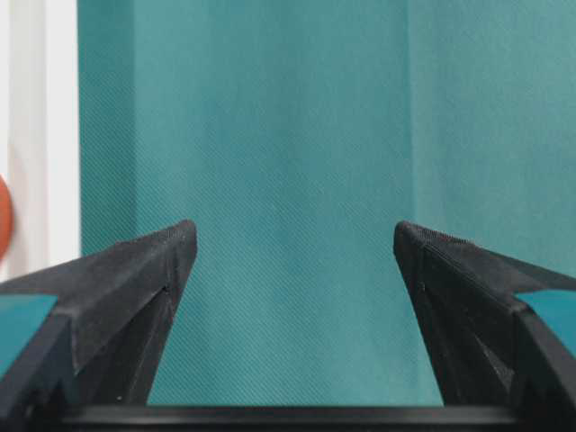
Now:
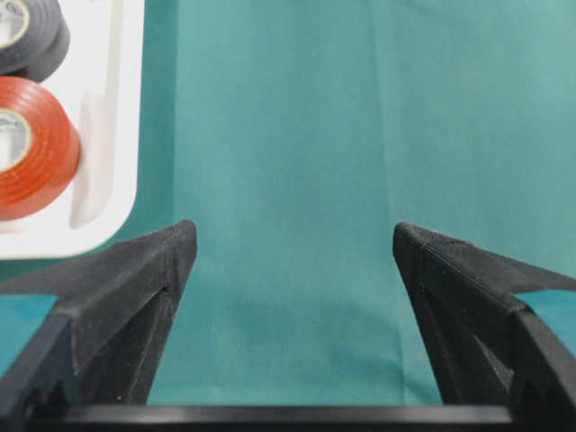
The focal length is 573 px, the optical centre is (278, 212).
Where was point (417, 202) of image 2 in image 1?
hidden
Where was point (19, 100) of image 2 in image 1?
out of view
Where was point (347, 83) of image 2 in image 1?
[368, 104]
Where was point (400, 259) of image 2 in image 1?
on the gripper
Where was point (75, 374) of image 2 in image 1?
on the gripper
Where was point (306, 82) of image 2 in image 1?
[312, 104]
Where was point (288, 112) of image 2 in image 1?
[287, 150]
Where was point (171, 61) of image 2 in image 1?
[126, 76]
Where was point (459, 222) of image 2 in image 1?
hidden
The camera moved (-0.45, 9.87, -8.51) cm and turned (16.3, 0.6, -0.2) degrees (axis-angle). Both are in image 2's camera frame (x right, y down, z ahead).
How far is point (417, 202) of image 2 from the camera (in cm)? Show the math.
Match in image 1: hidden, so can't triangulate
Estimated depth: about 30.5 cm
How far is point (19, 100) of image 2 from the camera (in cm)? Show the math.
Match in image 1: out of view, so can't triangulate
Estimated depth: about 29.4 cm
